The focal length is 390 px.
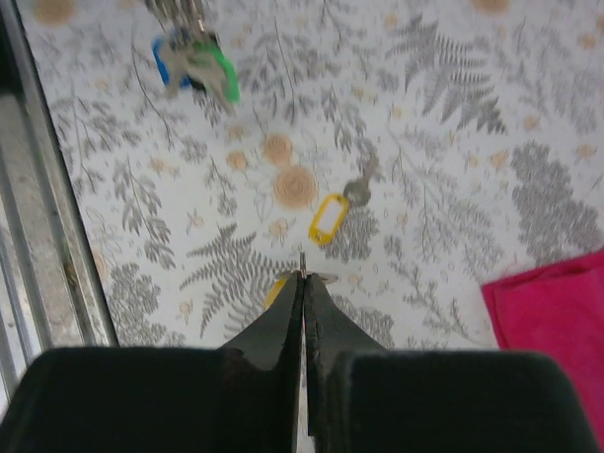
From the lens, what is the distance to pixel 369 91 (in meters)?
0.380

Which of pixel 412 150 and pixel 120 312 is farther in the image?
pixel 412 150

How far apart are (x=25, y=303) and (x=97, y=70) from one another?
215mm

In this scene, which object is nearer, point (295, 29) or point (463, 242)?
point (463, 242)

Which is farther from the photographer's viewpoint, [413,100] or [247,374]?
[413,100]

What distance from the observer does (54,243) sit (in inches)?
12.59

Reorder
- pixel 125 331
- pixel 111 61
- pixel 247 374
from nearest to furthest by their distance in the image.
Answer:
1. pixel 247 374
2. pixel 125 331
3. pixel 111 61

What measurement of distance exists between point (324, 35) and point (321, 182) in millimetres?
158

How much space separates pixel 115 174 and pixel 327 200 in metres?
0.186

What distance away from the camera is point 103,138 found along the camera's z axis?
1.133ft

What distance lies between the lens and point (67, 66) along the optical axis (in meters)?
0.359

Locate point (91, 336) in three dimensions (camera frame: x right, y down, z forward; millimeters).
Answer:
(-167, 87, 305)

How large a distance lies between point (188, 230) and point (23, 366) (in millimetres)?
162

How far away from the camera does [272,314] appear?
100 millimetres

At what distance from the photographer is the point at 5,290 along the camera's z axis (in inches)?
12.10

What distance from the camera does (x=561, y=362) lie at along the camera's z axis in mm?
307

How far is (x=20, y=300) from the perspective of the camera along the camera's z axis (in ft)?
1.006

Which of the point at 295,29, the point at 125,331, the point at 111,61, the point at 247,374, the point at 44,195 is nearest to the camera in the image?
the point at 247,374

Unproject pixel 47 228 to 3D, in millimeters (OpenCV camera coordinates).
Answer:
(-212, 2, 322)

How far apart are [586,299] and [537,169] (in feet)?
0.439

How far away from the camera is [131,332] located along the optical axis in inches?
12.13

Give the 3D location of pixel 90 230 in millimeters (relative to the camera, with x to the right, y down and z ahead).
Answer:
(-178, 3, 325)

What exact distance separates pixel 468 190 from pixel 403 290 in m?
0.117
